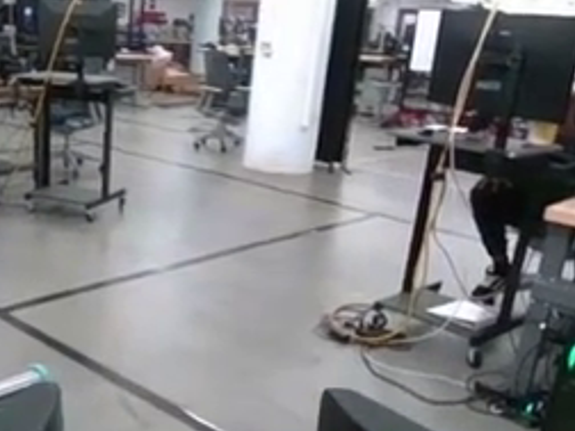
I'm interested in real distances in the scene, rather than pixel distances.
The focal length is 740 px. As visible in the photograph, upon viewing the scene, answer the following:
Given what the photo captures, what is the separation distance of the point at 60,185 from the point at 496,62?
11.856 ft

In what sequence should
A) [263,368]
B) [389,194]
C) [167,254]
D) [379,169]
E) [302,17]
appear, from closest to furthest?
[263,368] < [167,254] < [302,17] < [389,194] < [379,169]

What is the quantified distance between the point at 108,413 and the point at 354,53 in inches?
166.59

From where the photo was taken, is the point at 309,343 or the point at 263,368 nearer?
the point at 263,368

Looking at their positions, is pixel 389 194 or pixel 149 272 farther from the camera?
pixel 389 194

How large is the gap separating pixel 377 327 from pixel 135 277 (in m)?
1.436

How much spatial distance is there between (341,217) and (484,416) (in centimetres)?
292.0

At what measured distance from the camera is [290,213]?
20.028 ft

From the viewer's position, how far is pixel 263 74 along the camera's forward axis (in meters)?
6.188

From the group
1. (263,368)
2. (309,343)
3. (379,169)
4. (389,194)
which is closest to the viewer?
(263,368)

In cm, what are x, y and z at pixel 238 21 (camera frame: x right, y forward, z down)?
(-45.3, 672.4, -167.3)

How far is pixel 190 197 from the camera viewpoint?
629.9 cm

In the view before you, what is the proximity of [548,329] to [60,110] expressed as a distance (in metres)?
4.076

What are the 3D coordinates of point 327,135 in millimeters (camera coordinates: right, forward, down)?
(299, 6549, -654)

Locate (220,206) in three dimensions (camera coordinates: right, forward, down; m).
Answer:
(-0.553, 6.084, -0.071)

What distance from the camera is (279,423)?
2.990 meters

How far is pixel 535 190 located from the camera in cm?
363.2

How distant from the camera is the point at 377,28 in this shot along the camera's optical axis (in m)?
6.435

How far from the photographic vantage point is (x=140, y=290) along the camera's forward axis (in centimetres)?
419.3

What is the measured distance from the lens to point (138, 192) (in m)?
6.231

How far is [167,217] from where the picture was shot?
566.1cm

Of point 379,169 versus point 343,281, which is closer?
point 343,281

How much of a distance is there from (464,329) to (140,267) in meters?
1.876
